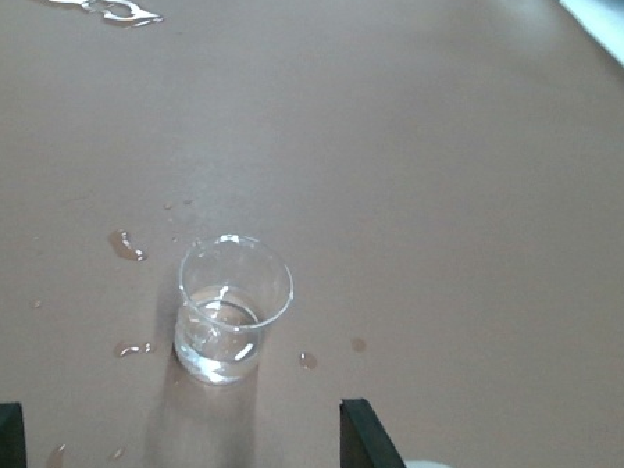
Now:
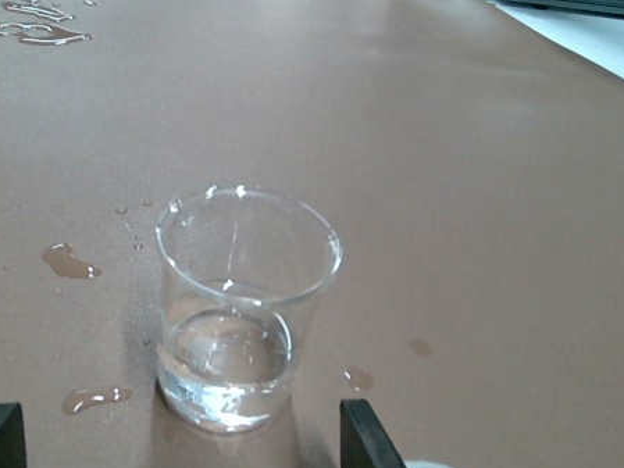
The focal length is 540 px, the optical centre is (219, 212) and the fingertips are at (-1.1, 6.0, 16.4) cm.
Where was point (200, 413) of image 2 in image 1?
[197, 370]
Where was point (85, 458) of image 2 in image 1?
[124, 386]
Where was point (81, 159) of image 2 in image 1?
[142, 154]
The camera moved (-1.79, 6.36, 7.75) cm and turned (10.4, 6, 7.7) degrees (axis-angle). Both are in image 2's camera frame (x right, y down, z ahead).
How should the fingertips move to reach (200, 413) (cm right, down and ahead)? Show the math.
Match in image 1: (197, 370)
Lens distortion: small
Without the rotation = (197, 370) rotated by (-10.4, -6, -7.7) degrees = (166, 491)
Parallax in y = 491 − 413 = 78 px
Pixels from centre = 491 − 212 = 279 px
Depth = (focal length × move down − pixels from centre × move ahead) ÷ parallax = (540 × 6.36 − 279 × 7.75) ÷ 78 = (3434.4 − 2162.25) ÷ 78 = 1272.15 ÷ 78 = 16.3 cm
Right of the camera = (x − centre x) × depth ÷ focal length = (200 − 219) × 16.3 ÷ 540 = -0.6 cm
Down from the camera = (y − centre y) × depth ÷ focal length = (413 − 212) × 16.3 ÷ 540 = 6.1 cm
Offset = (right, down, depth) − fingertips = (-0.6, 6.1, 16.3) − (-1.1, 6.0, 16.4) = (0.5, 0.1, -0.1) cm
Between the fingers? yes
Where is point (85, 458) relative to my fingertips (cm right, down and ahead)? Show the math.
Match in image 1: (124, 386)
Lens distortion: small
Without the rotation = (124, 386) rotated by (-10.4, -6, -7.7) degrees = (88, 525)
Parallax in y = 525 − 458 = 67 px
Pixels from centre = 525 − 212 = 313 px
Depth = (focal length × move down − pixels from centre × move ahead) ÷ parallax = (540 × 6.36 − 313 × 7.75) ÷ 67 = (3434.4 − 2425.75) ÷ 67 = 1008.65 ÷ 67 = 15.1 cm
Right of the camera = (x − centre x) × depth ÷ focal length = (85 − 219) × 15.1 ÷ 540 = -3.7 cm
Down from the camera = (y − centre y) × depth ÷ focal length = (458 − 212) × 15.1 ÷ 540 = 6.9 cm
Offset = (right, down, depth) − fingertips = (-3.7, 6.9, 15.1) − (-1.1, 6.0, 16.4) = (-2.6, 0.9, -1.3) cm
Between the fingers? maybe
